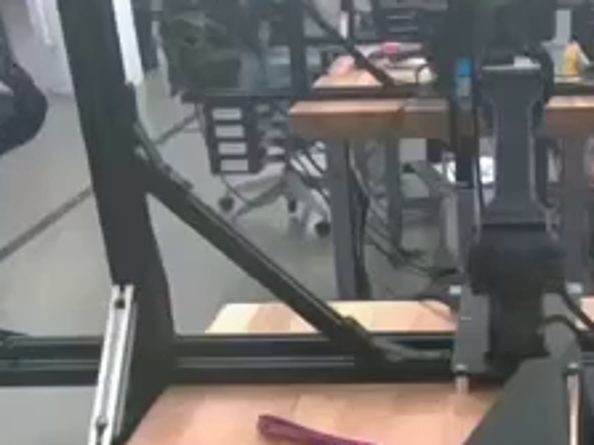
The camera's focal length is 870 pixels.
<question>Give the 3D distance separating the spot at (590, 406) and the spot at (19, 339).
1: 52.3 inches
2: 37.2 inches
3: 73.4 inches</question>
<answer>2: 37.2 inches</answer>
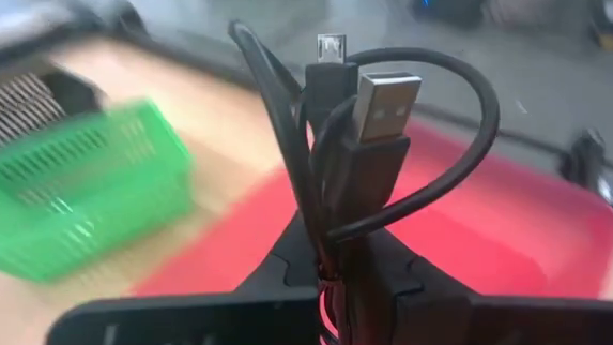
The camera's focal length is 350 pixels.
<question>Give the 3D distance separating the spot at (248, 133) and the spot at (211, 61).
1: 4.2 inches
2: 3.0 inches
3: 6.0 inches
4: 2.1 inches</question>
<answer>3: 6.0 inches</answer>
